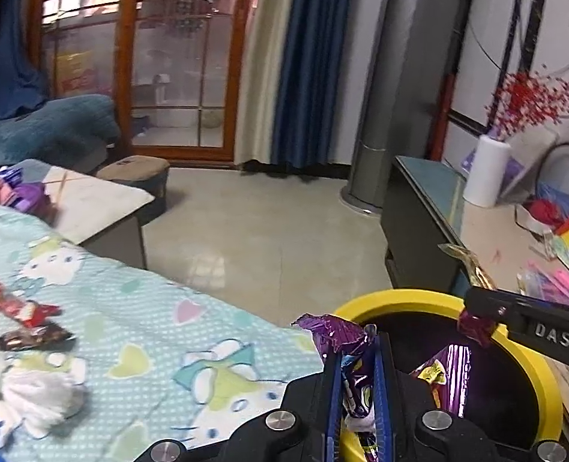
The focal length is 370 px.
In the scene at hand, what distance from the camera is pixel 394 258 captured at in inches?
47.13

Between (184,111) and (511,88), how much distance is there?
197.4 cm

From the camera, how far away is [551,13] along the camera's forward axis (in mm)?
852

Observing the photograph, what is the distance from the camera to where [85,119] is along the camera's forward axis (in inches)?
69.79

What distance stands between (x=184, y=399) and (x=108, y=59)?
253.0 cm

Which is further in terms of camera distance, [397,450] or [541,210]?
[541,210]

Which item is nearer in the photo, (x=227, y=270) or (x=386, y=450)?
(x=386, y=450)

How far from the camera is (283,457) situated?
0.067m

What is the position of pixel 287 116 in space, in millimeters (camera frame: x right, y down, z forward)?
(0, -617, 1941)

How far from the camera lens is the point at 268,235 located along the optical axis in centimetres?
159.0

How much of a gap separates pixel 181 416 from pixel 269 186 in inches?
73.99

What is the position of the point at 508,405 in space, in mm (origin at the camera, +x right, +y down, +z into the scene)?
(259, 206, 343)

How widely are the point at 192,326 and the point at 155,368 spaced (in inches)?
1.99

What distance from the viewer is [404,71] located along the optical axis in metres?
1.536

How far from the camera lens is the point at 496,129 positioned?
0.900 m

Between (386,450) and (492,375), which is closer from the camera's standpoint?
(386,450)

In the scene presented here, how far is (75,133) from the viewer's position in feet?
5.535

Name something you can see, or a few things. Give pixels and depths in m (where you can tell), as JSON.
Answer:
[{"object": "small red candy wrapper", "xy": [14, 306]}, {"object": "dark wrapper", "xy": [33, 339]}, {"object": "purple foil wrapper", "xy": [332, 333]}, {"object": "mint cartoon-print blanket", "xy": [162, 336], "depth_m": 0.279}]
